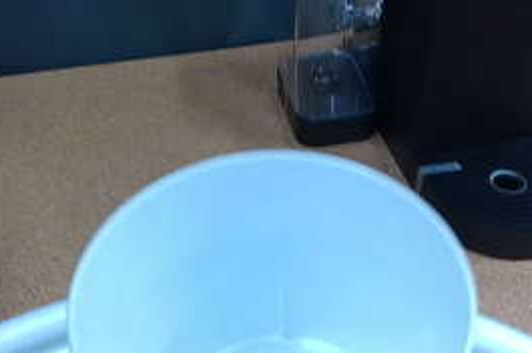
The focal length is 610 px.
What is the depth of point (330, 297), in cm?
16.1
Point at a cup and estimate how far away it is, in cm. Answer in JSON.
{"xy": [274, 307], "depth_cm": 17.1}
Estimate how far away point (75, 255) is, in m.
0.476
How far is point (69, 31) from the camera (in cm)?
67.4
